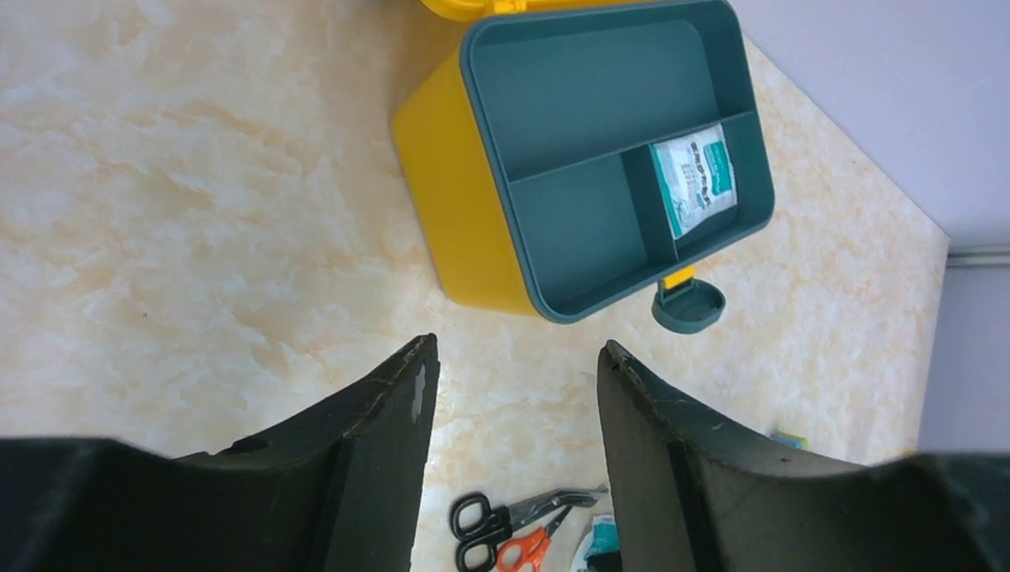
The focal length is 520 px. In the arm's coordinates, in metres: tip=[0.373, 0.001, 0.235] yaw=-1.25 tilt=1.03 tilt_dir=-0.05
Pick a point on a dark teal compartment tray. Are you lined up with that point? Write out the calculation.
Dark teal compartment tray: pixel (598, 82)
Going straight down, the gripper lands at: (341, 332)
Error right in the picture ≈ 0.124 m
Error up in the picture ≈ 0.153 m
Picture right, in the arm's axes = (cos(yaw), sin(yaw)) = (cos(-1.25), sin(-1.25)) = (0.315, -0.949)
Picture up, in the arm's axes = (-sin(yaw), cos(yaw)) = (0.949, 0.315)
Move = error right × picture right + error up × picture up = 0.124 × (0.315, -0.949) + 0.153 × (0.949, 0.315) = (0.184, -0.069) m
Goal = tip + move = (0.373, 0.001) + (0.184, -0.069) = (0.557, -0.068) m
Length of the move = √(0.184² + (-0.069)²) = 0.197 m
Lined up (within 0.02 m)? 0.197 ≥ 0.02, so no
